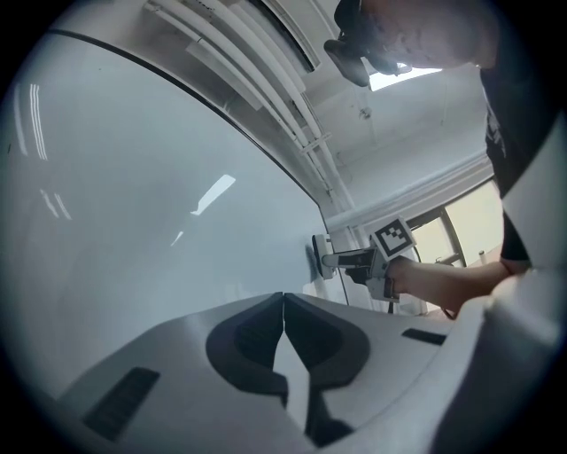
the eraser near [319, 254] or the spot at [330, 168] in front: The eraser near [319, 254]
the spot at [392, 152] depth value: 189.5 centimetres
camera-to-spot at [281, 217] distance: 30.5 centimetres
